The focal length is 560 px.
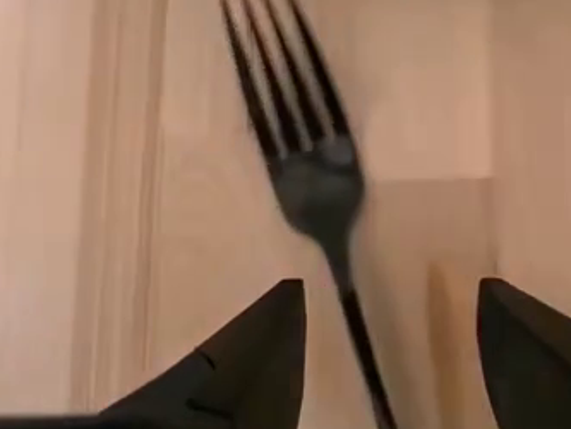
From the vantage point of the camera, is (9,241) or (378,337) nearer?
(378,337)

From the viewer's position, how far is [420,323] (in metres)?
0.147

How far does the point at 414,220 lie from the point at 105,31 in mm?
117

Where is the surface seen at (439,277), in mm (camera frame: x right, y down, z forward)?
(42, 17, 147)

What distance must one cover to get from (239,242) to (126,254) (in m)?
0.036

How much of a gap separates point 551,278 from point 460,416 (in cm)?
4.3

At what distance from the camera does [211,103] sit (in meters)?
0.171

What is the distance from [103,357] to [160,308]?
0.023 meters

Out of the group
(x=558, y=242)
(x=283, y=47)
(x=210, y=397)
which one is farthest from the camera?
(x=283, y=47)

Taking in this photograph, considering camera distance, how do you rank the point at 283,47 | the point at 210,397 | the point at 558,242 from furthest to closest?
1. the point at 283,47
2. the point at 558,242
3. the point at 210,397

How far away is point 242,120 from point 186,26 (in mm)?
36

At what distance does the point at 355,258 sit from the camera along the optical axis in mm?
154

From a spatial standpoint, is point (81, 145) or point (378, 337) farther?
point (81, 145)

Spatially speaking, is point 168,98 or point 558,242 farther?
point 168,98

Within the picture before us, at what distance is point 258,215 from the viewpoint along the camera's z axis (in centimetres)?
16.3

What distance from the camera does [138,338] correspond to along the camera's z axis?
169 mm

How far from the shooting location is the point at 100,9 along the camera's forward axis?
186 millimetres

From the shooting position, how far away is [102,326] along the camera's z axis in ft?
0.568

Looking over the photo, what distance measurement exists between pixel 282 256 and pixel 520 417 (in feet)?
0.291

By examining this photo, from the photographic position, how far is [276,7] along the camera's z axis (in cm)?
16.8

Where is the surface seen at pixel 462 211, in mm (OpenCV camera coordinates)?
(48, -1, 147)

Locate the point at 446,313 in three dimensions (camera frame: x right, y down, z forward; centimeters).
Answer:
(4.3, 2.6, 14.6)

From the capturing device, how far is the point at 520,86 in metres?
0.147
